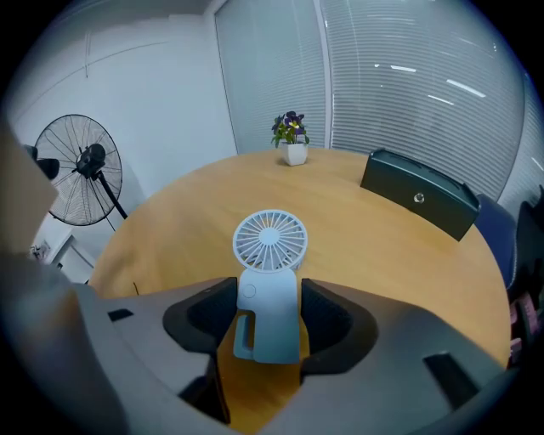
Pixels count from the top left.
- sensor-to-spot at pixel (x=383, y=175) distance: 20.5 cm
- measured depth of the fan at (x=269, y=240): 10.9 cm
